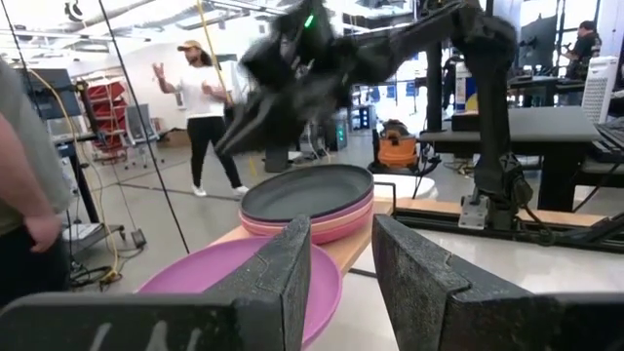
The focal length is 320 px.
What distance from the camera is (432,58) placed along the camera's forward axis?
3.374 ft

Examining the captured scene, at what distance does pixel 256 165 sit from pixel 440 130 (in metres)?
3.572

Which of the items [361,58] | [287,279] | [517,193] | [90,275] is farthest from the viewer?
[90,275]

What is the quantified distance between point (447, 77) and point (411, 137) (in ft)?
8.044

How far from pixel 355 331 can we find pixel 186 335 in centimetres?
47.8

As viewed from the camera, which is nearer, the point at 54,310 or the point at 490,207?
the point at 54,310

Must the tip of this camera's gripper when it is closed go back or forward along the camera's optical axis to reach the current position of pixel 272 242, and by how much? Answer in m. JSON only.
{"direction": "back", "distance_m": 0.026}

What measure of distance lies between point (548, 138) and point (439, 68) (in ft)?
1.264

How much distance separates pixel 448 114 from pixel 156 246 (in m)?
2.603

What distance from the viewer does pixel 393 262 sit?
0.279 feet

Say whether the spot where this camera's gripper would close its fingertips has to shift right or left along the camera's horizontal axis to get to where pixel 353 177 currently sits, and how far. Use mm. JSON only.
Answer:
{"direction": "right", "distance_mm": 49}

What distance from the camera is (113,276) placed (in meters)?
2.321

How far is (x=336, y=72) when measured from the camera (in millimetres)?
413

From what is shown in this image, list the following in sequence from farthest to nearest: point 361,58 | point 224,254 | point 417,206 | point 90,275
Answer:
point 90,275 > point 417,206 > point 361,58 > point 224,254

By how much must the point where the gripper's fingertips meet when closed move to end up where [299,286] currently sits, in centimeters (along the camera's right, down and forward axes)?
(-1.4, 0.8, -3.1)

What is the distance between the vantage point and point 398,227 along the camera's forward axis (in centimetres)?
9.2

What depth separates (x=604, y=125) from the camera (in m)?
1.093

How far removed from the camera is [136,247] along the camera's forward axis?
2780 millimetres

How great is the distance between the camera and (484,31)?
0.483 m

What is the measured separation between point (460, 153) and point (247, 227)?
823mm

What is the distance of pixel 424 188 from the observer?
1566mm

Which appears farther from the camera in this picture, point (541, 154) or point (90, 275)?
point (90, 275)

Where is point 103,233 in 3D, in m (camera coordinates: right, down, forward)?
(-1.846, 0.481, 2.738)

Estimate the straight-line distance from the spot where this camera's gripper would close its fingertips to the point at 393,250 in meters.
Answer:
0.028

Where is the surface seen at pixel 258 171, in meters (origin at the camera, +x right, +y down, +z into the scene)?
(-0.750, -0.101, 4.253)

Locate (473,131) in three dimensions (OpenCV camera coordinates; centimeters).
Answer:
(52.1, -15.6, 103.0)

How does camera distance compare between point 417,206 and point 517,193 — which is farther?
point 417,206
